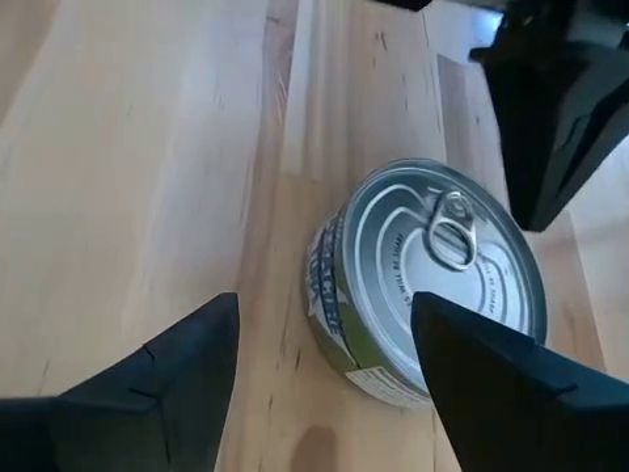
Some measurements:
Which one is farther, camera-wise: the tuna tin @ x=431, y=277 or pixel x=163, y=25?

That's pixel x=163, y=25.

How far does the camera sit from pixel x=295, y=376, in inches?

Roughly 5.6in.

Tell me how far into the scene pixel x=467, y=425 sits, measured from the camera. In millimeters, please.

About 81mm.

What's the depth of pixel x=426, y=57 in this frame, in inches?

About 9.7in from the camera.

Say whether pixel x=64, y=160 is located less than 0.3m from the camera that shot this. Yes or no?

Yes

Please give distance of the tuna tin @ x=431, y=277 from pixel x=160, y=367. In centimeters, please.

It comes to 10.3cm.

